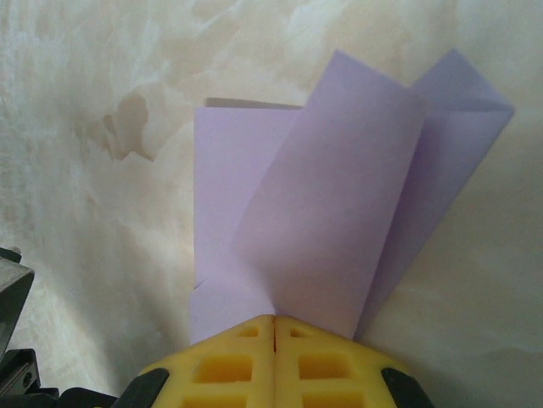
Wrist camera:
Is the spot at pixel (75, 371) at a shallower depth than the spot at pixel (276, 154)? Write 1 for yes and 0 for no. 0
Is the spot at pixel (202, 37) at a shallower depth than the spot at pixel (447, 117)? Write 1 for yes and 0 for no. 0
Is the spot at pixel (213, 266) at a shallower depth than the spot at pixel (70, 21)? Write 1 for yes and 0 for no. 1
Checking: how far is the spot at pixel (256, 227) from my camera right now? 3.7 inches
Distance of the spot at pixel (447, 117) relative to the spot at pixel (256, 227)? 2.1 inches
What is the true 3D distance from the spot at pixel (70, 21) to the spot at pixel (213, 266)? 5.9 inches
